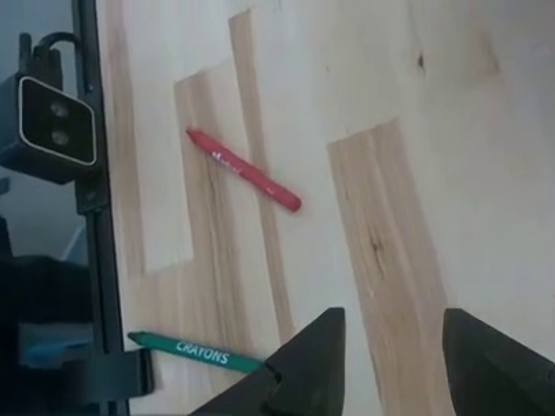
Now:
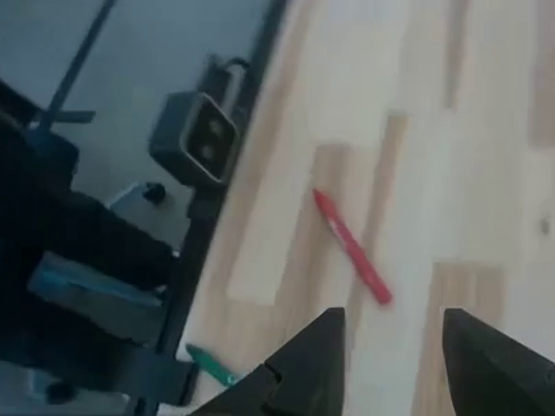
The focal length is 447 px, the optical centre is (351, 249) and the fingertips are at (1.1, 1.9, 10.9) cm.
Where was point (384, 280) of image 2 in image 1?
[286, 185]
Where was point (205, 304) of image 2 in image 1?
[130, 288]
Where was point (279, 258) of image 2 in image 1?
[181, 212]
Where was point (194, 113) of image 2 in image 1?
[21, 99]
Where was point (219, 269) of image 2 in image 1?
[130, 250]
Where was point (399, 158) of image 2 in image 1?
[257, 59]
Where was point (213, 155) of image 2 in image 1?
[69, 139]
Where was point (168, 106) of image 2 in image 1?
out of view
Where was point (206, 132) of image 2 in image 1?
[51, 118]
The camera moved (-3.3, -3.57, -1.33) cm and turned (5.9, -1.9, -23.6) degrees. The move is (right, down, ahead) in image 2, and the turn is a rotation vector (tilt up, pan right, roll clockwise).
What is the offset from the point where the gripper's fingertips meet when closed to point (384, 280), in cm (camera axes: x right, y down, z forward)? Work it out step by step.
Match in image 1: (286, 185)
Lens distortion: small
Without the rotation = (286, 185) rotated by (-5.9, 1.9, 23.6) degrees = (323, 213)
Parallax in y = 213 - 280 = -67 px
Pixels from centre = 213 - 249 = -36 px
Depth = (focal length * move down - pixels from centre * move ahead) / parallax = (447 * (-3.57) - (-36) * (-1.33)) / (-67) = (-1595.79 - 47.88) / (-67) = -1643.67 / (-67) = 24.5 cm
Right of the camera = (x - centre x) * depth / focal length = (384 - 351) * 24.5 / 447 = 1.8 cm
Down from the camera = (y - centre y) * depth / focal length = (280 - 249) * 24.5 / 447 = 1.7 cm
Offset = (right, down, depth) - fingertips = (1.8, 1.7, 24.5) - (1.1, 1.9, 10.9) = (0.7, -0.2, 13.6) cm
Between the fingers? no
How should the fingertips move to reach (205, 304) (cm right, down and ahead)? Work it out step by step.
Match in image 1: (130, 288)
Lens distortion: small
Without the rotation = (130, 288) rotated by (-5.9, 1.9, 23.6) degrees = (141, 244)
Parallax in x = 141 - 205 = -64 px
Pixels from centre = 141 - 351 = -210 px
Depth = (focal length * move right - pixels from centre * move ahead) / parallax = (447 * (-3.3) - (-210) * (-1.33)) / (-64) = (-1475.1 - 279.3) / (-64) = -1754.4 / (-64) = 27.4 cm
Right of the camera = (x - centre x) * depth / focal length = (205 - 351) * 27.4 / 447 = -8.9 cm
Down from the camera = (y - centre y) * depth / focal length = (304 - 249) * 27.4 / 447 = 3.4 cm
Offset = (right, down, depth) - fingertips = (-8.9, 3.4, 27.4) - (1.1, 1.9, 10.9) = (-10.0, 1.5, 16.5) cm
Between the fingers? no
